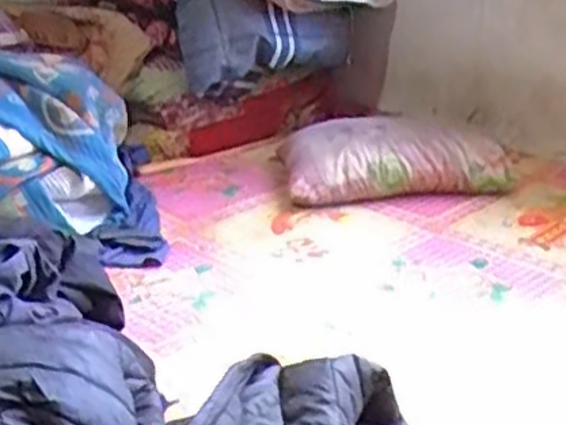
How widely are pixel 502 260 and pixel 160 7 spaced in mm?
1086

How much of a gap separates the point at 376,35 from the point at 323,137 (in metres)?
0.48

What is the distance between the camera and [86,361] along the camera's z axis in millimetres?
729

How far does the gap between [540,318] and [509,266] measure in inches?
6.29

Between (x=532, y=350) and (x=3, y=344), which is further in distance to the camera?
(x=532, y=350)

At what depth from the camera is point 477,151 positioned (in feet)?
6.08

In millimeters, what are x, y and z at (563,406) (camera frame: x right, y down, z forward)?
(372, 257, 1159)

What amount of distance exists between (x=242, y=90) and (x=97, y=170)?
517 mm

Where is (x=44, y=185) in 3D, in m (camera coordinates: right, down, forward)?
(-0.448, -0.051, 1.618)

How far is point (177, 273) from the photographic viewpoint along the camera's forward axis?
58.66 inches

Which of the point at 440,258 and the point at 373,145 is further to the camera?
the point at 373,145

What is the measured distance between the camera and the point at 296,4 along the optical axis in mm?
1910

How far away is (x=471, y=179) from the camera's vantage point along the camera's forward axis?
1.81 metres

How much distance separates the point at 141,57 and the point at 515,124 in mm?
913

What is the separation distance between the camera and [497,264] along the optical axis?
1.51 m

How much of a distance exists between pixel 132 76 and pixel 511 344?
1.15 meters

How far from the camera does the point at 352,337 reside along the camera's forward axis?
52.34 inches

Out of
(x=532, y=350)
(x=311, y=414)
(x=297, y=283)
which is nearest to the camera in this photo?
(x=311, y=414)

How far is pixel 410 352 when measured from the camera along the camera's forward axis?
4.216 feet

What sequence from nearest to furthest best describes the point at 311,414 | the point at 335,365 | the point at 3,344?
the point at 3,344 < the point at 311,414 < the point at 335,365

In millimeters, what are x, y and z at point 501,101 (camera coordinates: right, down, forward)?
(533, -272, 2141)

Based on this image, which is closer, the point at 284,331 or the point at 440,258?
the point at 284,331

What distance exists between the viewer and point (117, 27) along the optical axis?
2022 millimetres
